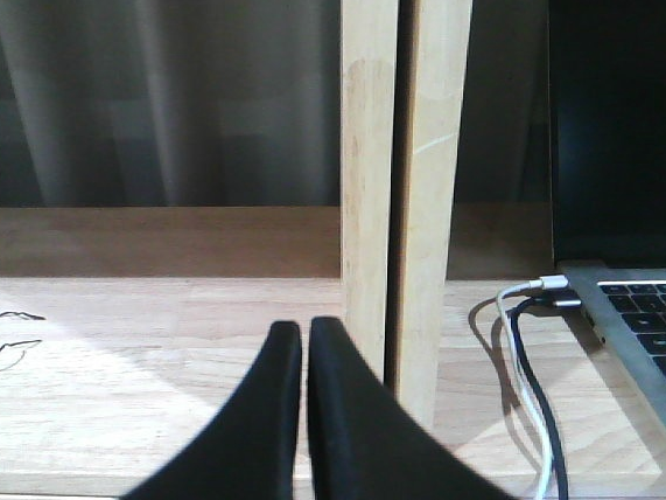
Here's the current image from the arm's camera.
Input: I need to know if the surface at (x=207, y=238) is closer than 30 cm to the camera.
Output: nope
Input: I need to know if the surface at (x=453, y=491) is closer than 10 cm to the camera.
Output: yep
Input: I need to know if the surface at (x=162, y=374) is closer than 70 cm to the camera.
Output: yep
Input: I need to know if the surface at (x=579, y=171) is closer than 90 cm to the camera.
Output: yep
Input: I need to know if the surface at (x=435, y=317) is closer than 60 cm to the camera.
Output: yep
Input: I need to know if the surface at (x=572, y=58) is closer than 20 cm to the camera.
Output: nope
